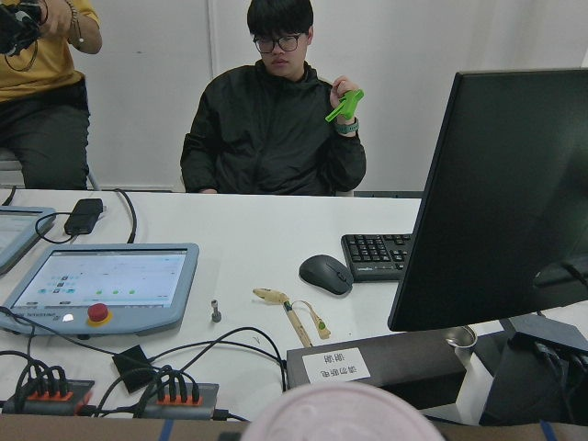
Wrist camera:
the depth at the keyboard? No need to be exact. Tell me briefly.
Approximately 855 millimetres.
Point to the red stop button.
(96, 313)
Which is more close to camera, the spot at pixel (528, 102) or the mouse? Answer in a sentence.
That would be the spot at pixel (528, 102).
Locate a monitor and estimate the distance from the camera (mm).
(514, 183), 416 millimetres
